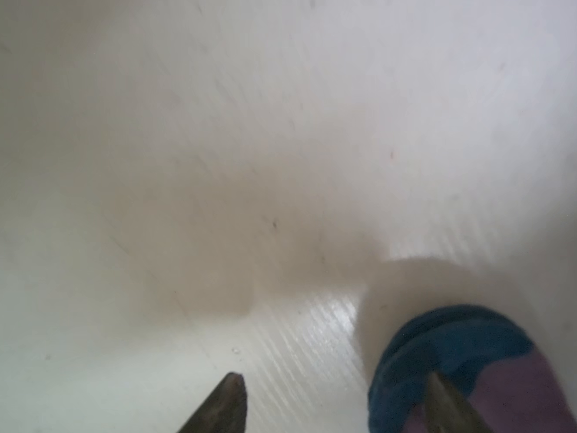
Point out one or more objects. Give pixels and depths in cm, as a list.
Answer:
- white table (237,144): 10.2 cm

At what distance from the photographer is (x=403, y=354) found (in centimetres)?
10.3

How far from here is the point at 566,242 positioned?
0.092m

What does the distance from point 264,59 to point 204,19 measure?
20 millimetres

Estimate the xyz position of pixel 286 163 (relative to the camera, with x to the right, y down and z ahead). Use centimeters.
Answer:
(0.0, -1.7, 10.1)

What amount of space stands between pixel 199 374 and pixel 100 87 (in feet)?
0.345

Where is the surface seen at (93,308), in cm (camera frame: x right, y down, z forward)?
(-7.3, 3.3, 12.5)

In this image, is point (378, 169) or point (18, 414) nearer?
point (378, 169)

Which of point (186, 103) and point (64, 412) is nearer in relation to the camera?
point (186, 103)

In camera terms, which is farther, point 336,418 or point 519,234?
point 336,418

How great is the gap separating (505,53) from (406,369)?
0.106 m

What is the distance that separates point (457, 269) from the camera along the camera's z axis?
0.102 m

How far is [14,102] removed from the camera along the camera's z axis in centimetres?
10.9

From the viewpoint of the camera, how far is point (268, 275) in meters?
0.114

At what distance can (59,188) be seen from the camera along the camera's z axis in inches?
4.50

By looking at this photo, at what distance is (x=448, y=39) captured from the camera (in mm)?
83

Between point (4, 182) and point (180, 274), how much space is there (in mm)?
63

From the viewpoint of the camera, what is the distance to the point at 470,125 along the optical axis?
0.087 meters
